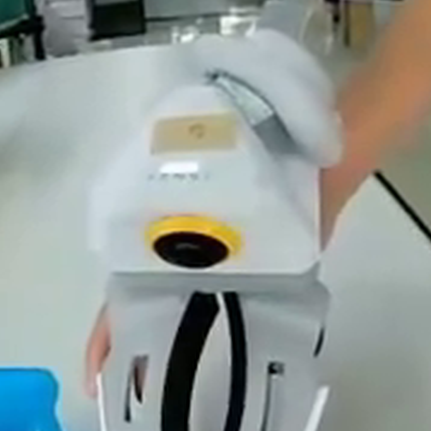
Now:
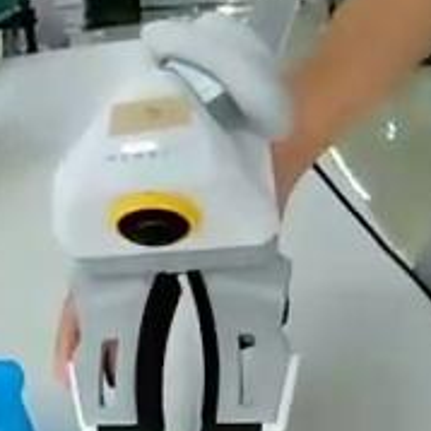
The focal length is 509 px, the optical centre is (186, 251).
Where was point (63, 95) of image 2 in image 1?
[77, 101]
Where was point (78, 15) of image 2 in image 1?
[82, 26]
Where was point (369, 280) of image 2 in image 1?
[409, 281]
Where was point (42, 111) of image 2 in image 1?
[54, 117]
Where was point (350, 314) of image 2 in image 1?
[393, 315]
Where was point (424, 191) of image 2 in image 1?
out of view
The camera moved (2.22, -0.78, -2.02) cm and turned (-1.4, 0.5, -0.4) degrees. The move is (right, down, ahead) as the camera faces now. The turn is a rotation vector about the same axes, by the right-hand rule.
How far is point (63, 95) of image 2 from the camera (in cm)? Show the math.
Same point in image 1: (77, 101)
Lens distortion: too large to triangulate
Depth ≈ 100.8 cm
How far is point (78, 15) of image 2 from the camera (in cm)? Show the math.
Same point in image 1: (82, 26)
Lens distortion: too large to triangulate
Depth ≈ 523.2 cm
